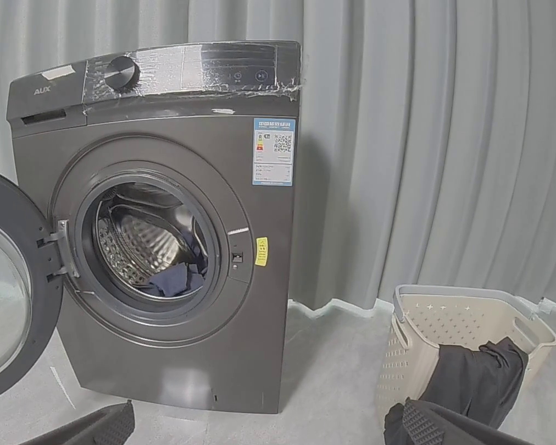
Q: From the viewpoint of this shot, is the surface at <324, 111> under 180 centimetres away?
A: yes
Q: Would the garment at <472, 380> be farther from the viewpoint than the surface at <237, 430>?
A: no
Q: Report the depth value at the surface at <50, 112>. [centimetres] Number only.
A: 43.7
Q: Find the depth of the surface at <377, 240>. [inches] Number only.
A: 43.4
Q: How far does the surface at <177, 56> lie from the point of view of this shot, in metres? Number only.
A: 0.424
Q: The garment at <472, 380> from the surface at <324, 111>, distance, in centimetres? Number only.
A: 89.5
